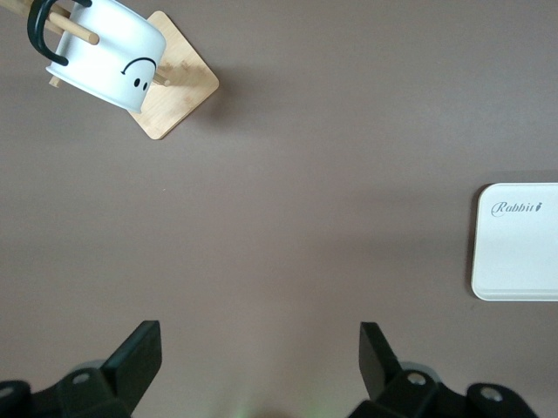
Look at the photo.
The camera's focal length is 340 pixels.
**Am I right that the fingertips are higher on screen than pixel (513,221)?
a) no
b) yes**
a

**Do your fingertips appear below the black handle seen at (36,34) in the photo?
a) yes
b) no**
a

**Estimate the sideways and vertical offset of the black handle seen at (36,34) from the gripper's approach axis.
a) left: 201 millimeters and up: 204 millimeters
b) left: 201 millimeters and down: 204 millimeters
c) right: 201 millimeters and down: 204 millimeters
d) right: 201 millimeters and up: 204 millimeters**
a

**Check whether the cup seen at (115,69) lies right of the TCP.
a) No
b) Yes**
a

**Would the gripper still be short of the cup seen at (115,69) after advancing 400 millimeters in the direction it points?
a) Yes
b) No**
b

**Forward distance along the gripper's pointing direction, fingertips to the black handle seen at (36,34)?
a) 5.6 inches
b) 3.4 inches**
a

